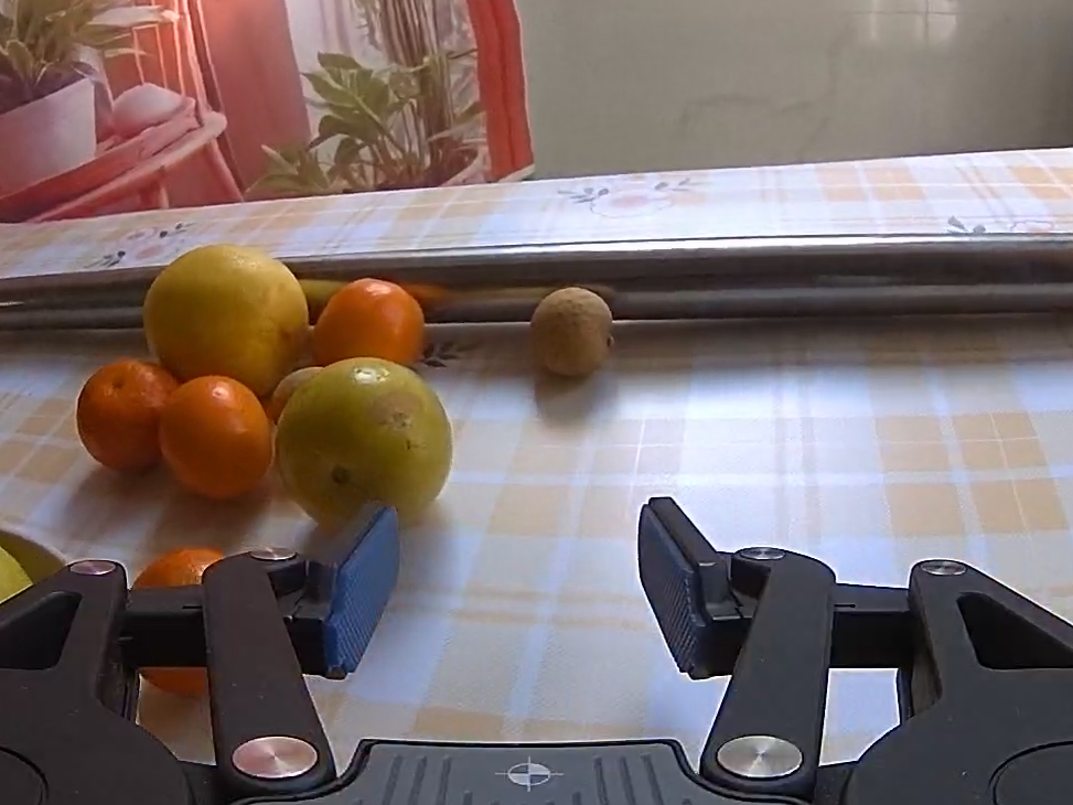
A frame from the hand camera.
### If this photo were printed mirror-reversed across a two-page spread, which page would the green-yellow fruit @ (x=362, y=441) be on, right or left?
right

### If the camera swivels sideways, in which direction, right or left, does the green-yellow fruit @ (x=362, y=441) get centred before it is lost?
left

